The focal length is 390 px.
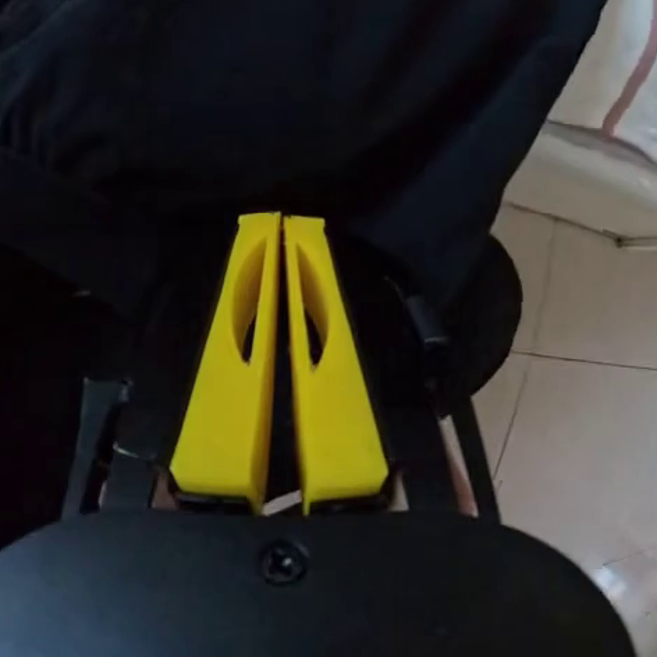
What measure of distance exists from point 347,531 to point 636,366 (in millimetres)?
1104

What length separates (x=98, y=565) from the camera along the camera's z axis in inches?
1.73

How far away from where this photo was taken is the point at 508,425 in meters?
0.789

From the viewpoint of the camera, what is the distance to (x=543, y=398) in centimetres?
79.2

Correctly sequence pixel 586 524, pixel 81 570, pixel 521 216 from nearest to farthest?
pixel 81 570 < pixel 521 216 < pixel 586 524

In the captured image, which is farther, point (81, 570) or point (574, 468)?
point (574, 468)

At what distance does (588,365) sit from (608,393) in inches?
4.60

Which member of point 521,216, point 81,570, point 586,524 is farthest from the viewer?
point 586,524

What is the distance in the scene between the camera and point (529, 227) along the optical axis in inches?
28.55

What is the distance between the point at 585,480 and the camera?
0.853m

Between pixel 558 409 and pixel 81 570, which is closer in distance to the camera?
pixel 81 570

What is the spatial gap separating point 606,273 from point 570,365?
226 millimetres

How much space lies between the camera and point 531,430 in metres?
0.800

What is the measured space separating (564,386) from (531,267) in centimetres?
28.4

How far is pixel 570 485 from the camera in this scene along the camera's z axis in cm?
84.6

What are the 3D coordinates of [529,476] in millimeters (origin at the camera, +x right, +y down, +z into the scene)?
(465, 352, 821)

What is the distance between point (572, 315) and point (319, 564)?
0.904 m

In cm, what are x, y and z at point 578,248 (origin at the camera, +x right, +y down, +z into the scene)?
(55.2, -15.5, 75.0)

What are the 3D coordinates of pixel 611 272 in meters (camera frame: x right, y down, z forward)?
(0.664, -0.106, 0.775)

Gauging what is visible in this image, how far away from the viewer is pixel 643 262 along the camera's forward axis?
788 millimetres

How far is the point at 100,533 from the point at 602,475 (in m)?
1.166

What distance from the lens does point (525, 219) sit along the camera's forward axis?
72.1 centimetres

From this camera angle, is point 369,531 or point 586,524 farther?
point 586,524
